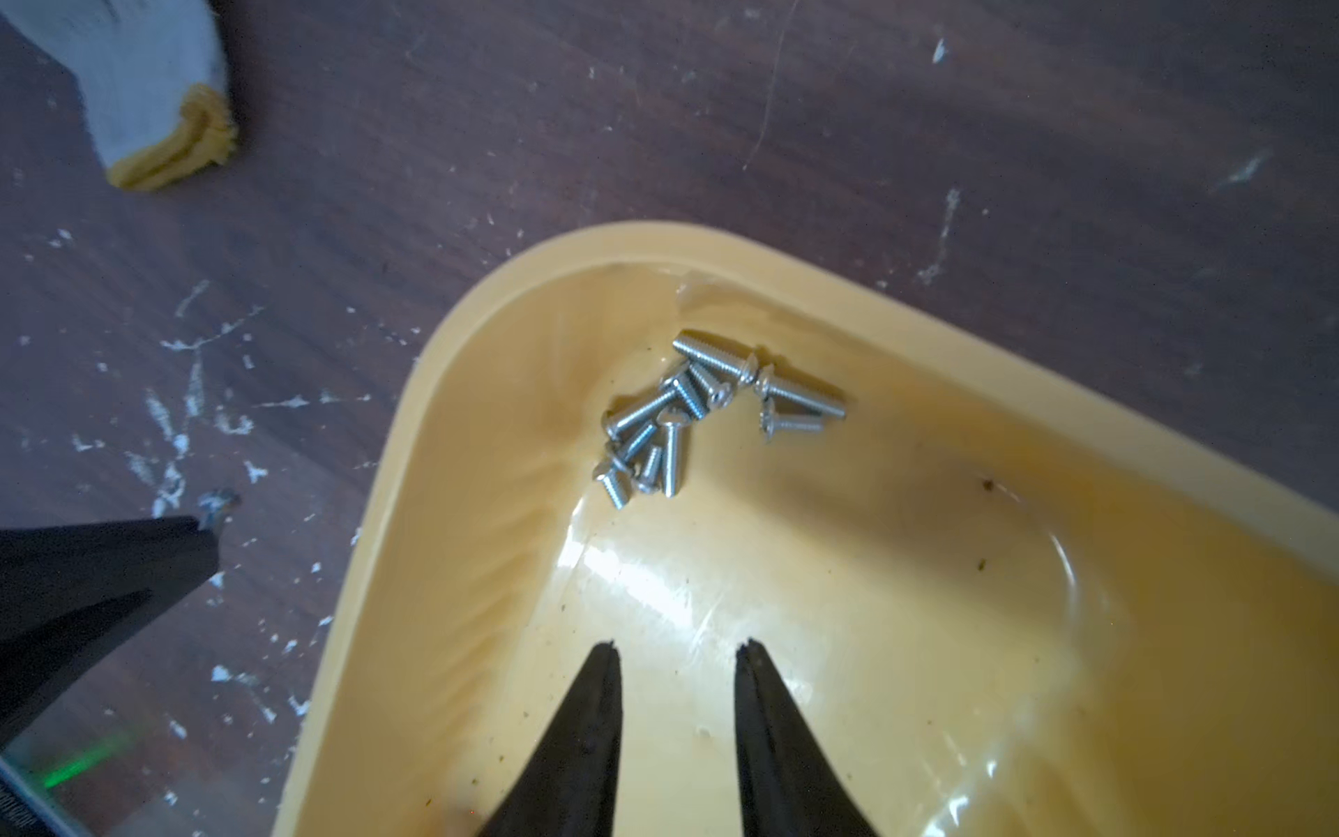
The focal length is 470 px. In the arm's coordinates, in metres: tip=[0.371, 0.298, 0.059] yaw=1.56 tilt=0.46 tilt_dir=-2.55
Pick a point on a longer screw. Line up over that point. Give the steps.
Longer screw: pixel (639, 411)
Where the gripper would land: (713, 580)
Gap right in the image ~ -0.022 m
Gap up in the image ~ 0.047 m
Image right, in the arm's axes = (cos(yaw), sin(yaw)) = (cos(1.56), sin(1.56)) = (0.011, 1.000)
Image up, in the arm's axes = (-sin(yaw), cos(yaw)) = (-1.000, 0.011)
Move = gap right * image right + gap up * image up = -0.022 * (0.011, 1.000) + 0.047 * (-1.000, 0.011) = (-0.047, -0.021) m
Goal = tip + move = (0.371, 0.298) + (-0.047, -0.021) = (0.324, 0.277) m
Length of the move = sqrt((-0.047)**2 + (-0.021)**2) = 0.051 m
Lined up before the move (within 0.02 m)? 0.051 >= 0.02, so no
